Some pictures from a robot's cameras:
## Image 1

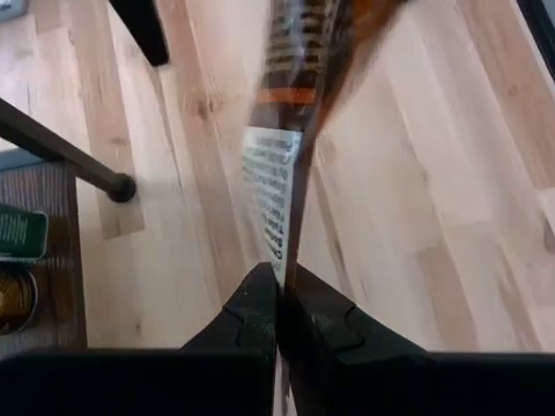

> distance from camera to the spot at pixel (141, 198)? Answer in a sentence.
The depth is 36.2 cm.
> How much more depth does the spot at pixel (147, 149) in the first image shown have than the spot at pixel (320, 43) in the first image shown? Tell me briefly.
Around 29.2 cm deeper.
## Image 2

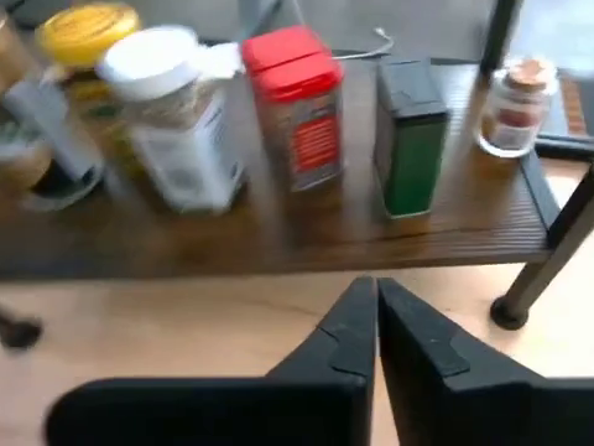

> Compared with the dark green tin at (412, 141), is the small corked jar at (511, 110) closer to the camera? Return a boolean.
false
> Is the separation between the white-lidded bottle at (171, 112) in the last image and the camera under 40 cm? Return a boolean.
true
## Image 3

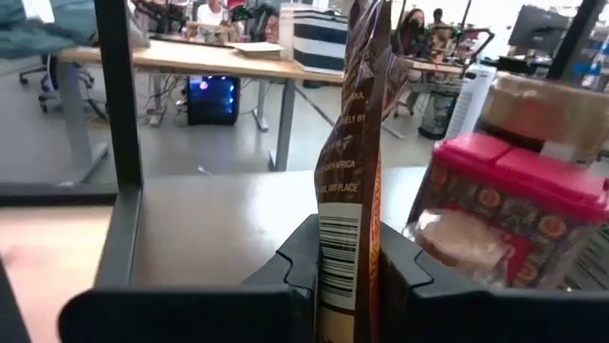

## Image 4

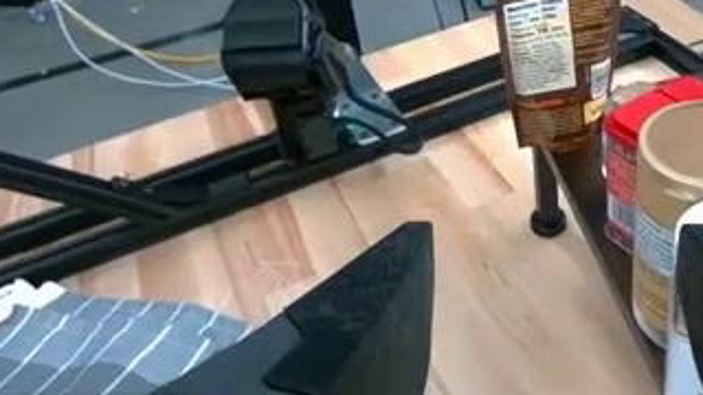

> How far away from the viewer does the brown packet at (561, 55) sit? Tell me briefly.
Depth: 41.0 cm.
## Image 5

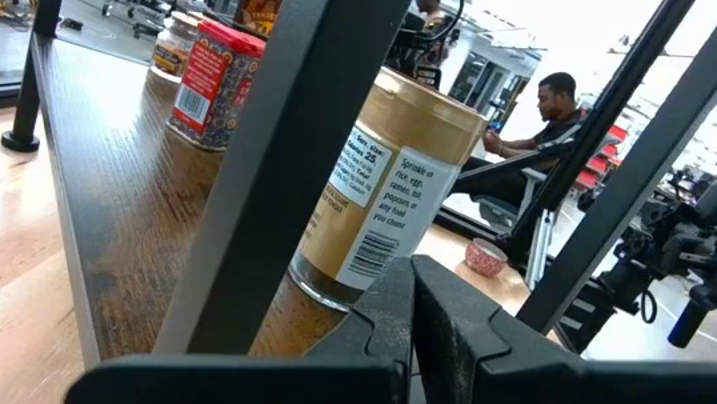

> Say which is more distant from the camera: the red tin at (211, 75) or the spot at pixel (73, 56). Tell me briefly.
the spot at pixel (73, 56)
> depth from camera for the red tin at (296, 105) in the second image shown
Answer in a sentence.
It's 23.0 cm away.
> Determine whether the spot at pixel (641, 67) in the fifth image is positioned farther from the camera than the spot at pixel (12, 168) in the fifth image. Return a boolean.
true
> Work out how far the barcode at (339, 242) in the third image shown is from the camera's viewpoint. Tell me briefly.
Depth: 7.7 cm.
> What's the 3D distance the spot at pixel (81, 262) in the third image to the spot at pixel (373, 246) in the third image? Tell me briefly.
32.6 cm or so.
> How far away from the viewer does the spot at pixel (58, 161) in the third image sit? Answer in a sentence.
It's 195.0 cm away.
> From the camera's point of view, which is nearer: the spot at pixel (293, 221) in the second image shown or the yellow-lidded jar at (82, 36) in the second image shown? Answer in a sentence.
The yellow-lidded jar at (82, 36) in the second image shown is closer to the camera.
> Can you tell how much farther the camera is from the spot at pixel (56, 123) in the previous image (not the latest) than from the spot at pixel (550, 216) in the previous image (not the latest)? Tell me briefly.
179.6 cm farther.
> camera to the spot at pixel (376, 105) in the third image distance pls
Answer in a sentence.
The depth is 7.7 cm.
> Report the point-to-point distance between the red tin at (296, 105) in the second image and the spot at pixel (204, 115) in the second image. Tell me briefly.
About 5.1 cm apart.
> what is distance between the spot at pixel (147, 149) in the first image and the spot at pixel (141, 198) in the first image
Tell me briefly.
Around 5.1 cm, point to point.
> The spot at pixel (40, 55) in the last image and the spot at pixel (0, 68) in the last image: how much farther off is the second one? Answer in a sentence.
Depth difference is 202.8 cm.
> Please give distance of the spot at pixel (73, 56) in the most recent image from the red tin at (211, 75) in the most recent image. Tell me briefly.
About 17.7 cm, straight-line.
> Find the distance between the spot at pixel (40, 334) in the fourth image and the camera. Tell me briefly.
Approximately 55.9 cm.
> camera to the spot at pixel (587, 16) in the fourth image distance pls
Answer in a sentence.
That's 39.9 cm.
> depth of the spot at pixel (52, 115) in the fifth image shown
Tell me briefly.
Approximately 26.3 cm.
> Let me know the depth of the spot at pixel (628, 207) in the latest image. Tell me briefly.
Roughly 27.0 cm.
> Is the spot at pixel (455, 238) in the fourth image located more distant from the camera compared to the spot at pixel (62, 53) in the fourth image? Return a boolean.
false
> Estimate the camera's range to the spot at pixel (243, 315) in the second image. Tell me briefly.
Around 35.2 cm.
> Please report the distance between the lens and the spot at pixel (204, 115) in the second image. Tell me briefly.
Approximately 22.2 cm.
